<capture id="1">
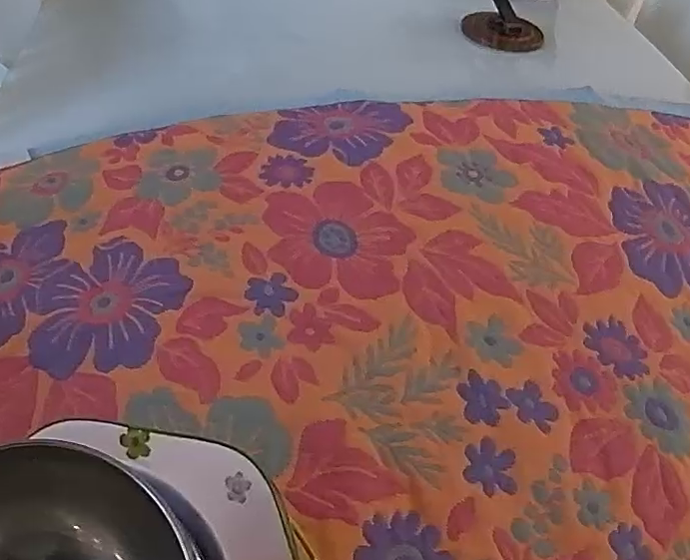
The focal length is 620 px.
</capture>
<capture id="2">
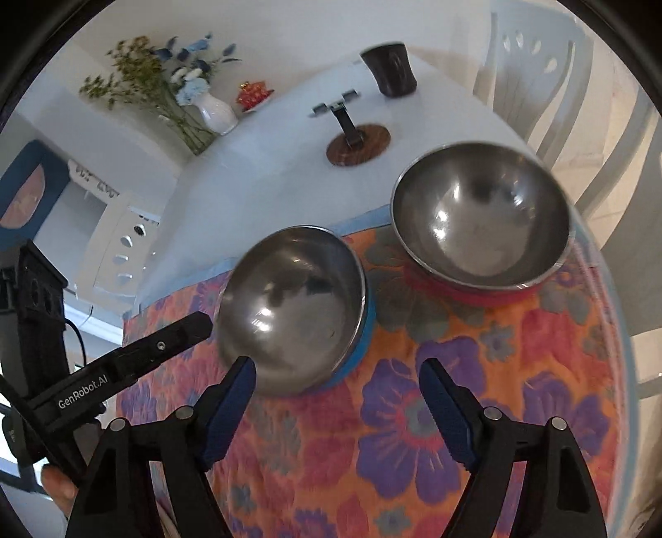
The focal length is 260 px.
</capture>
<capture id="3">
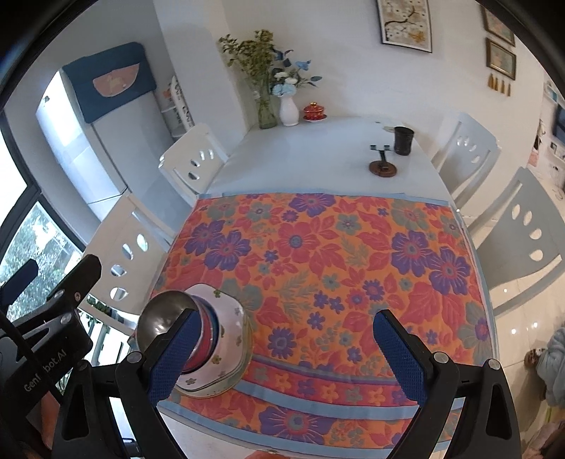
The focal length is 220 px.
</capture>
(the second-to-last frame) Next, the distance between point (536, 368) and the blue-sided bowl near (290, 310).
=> Approximately 186 mm
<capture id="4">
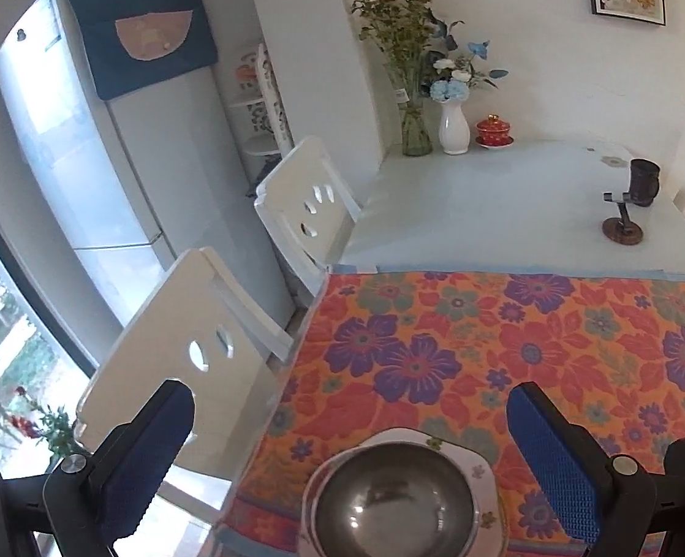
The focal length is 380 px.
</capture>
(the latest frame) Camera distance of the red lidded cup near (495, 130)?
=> Approximately 956 mm
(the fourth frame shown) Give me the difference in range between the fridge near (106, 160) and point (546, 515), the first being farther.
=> Approximately 513 mm
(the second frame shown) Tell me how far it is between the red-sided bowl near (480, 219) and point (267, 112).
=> Approximately 643 mm
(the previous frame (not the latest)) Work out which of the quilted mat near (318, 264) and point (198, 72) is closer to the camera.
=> The quilted mat near (318, 264)
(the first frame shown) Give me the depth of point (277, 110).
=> Approximately 522 mm
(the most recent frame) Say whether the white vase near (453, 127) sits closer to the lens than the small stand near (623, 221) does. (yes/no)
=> No
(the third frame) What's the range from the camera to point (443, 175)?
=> Approximately 786 mm
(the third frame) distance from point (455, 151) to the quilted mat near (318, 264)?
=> Approximately 905 mm
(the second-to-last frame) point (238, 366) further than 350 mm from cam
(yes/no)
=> No
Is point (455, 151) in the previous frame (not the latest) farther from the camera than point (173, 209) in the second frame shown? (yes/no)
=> Yes
